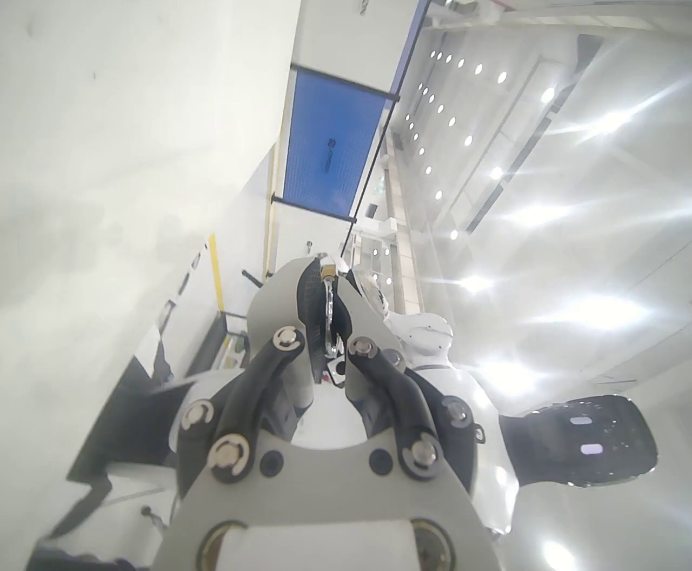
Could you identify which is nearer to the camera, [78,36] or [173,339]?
[78,36]

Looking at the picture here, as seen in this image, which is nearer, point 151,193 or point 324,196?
point 151,193

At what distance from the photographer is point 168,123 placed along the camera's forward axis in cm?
20.0

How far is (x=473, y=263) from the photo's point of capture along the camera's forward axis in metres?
5.04

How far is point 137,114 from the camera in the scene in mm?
163

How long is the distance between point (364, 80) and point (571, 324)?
374.6 cm

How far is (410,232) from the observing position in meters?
7.31

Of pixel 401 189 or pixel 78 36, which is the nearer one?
pixel 78 36

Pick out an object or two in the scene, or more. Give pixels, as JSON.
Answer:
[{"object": "lock", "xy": [330, 318]}]

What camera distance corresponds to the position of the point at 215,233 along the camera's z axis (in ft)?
6.45

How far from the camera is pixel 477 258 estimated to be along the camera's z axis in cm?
494.7

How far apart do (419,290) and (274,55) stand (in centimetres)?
653.7

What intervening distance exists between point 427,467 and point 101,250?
227 millimetres

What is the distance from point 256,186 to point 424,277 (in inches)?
192.83

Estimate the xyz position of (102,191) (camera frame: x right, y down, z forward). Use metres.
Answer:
(-0.150, -0.061, 0.158)

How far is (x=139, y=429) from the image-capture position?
0.62 metres

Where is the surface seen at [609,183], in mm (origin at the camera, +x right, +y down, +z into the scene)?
(3278, -1227, 2841)

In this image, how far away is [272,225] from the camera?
12.326 feet
